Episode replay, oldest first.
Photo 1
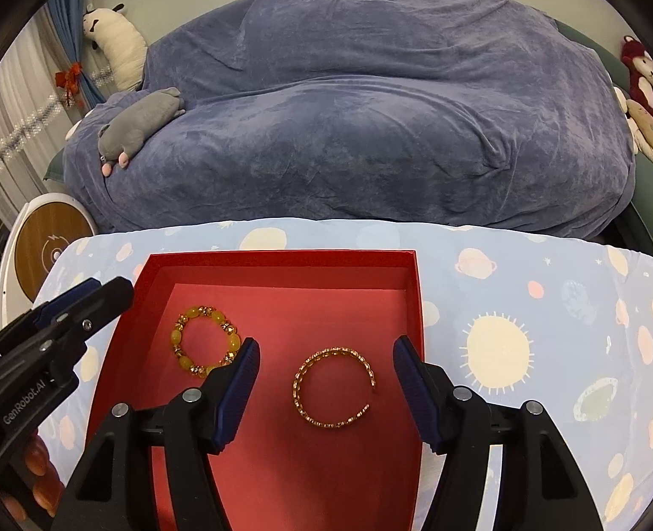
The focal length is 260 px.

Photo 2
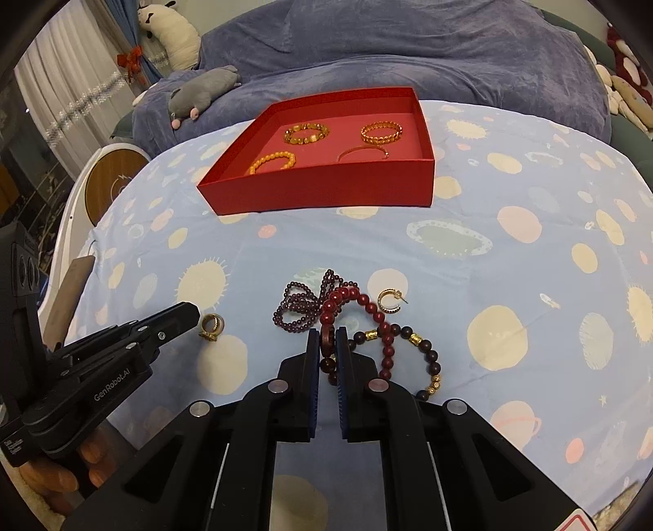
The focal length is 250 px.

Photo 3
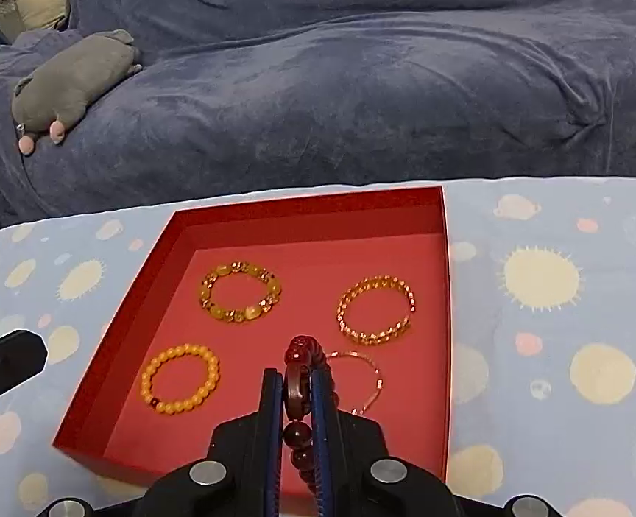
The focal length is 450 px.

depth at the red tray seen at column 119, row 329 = 12.6 in
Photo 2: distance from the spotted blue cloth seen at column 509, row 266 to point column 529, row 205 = 3.5 in
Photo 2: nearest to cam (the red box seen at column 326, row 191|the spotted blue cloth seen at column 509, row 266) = The spotted blue cloth
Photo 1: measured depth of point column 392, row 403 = 6.2 in
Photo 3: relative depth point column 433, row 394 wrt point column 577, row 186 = -4.2 in
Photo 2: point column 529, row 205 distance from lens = 7.3 in
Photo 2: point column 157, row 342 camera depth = 5.0 in
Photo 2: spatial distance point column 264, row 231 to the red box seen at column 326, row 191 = 2.9 in
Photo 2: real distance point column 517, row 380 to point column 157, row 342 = 9.0 in
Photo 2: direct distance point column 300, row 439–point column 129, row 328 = 5.8 in
